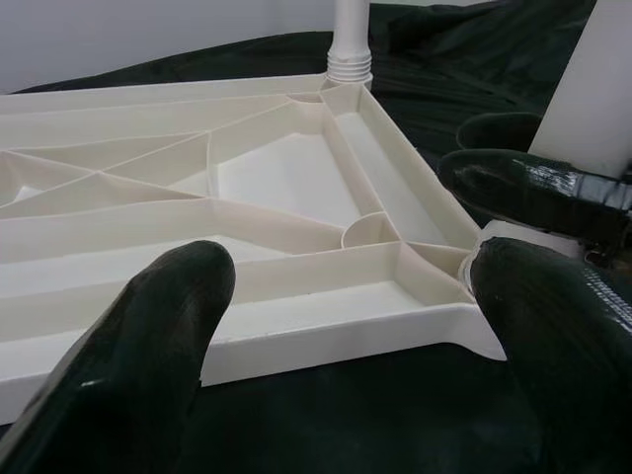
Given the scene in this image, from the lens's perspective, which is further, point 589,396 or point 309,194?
point 309,194

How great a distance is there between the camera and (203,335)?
83 mm

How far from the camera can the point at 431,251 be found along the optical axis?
0.726ft

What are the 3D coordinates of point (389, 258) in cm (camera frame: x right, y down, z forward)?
(3.9, 1.2, 23.0)

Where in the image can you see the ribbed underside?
[256,188]

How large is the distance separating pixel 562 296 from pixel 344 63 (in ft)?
1.344

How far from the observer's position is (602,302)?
0.207ft

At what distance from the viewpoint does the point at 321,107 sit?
40.2 cm

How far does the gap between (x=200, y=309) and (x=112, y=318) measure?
0.064 ft

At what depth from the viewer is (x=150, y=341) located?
0.063 m

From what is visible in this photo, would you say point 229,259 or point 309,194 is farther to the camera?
point 309,194

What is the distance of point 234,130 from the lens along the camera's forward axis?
0.353m

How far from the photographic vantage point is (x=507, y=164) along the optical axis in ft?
0.414

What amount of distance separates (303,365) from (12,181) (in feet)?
0.874

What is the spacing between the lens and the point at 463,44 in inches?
22.59

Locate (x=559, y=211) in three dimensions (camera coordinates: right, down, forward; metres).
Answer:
(0.073, -0.008, 0.123)

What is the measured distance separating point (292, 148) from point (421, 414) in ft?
0.877

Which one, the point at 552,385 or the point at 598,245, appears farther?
the point at 598,245
